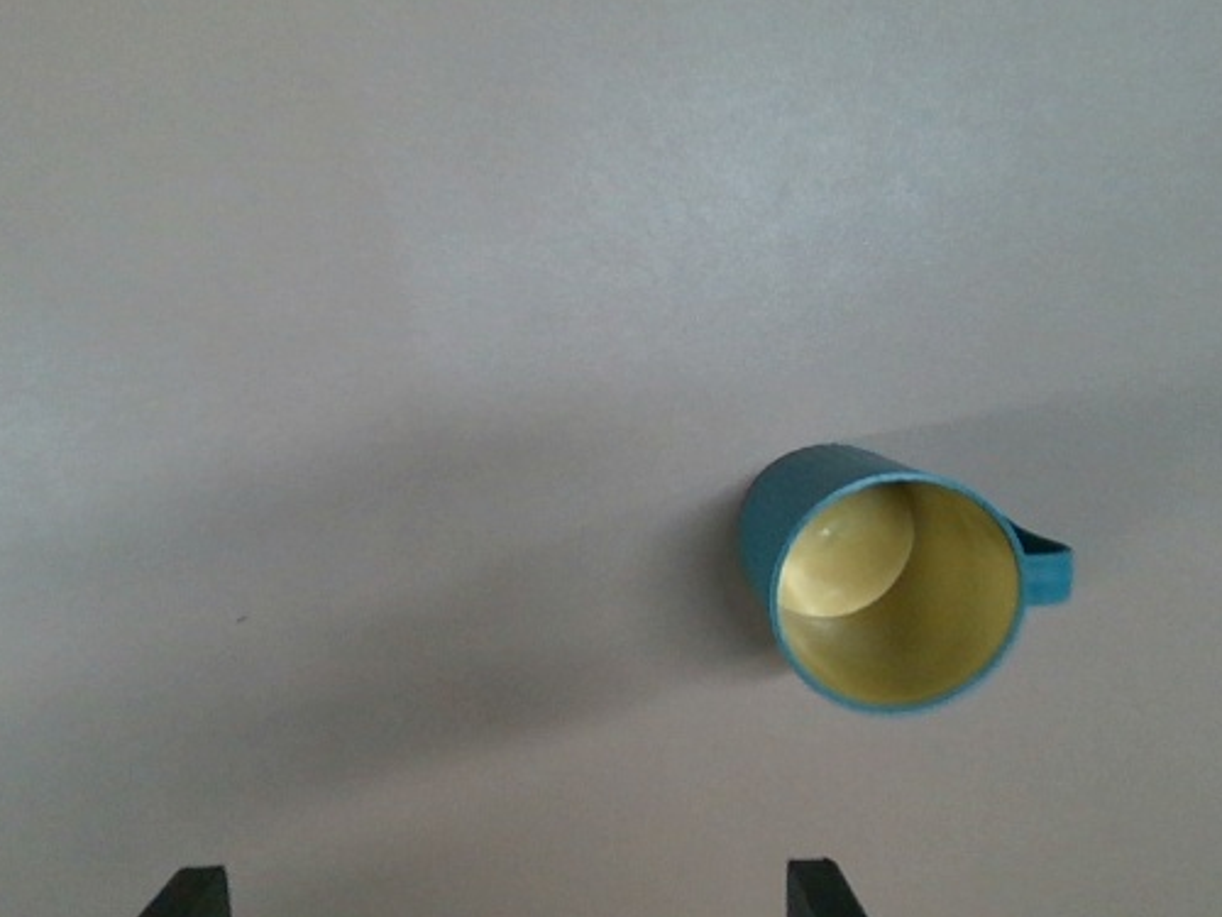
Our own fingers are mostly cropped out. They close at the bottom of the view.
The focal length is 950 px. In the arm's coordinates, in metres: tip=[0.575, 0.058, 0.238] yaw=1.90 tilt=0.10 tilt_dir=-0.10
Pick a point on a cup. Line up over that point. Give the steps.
Cup: at (893, 578)
Where the gripper would land: (567, 556)
Offset right in the image ≈ 0.138 m
Offset up in the image ≈ -0.010 m
Image right, in the arm's axes = (cos(yaw), sin(yaw)) = (cos(1.90), sin(1.90)) = (-0.323, 0.946)
Image up, in the arm's axes = (-sin(yaw), cos(yaw)) = (-0.946, -0.323)
Move = offset right × image right + offset up × image up = 0.138 × (-0.323, 0.946) + (-0.010) × (-0.946, -0.323) = (-0.035, 0.134) m
Goal = tip + move = (0.575, 0.058) + (-0.035, 0.134) = (0.540, 0.192) m
Length of the move = √((-0.035)² + 0.134²) = 0.138 m
Lined up to begin with (within 0.02 m)? 0.138 ≥ 0.02, so no
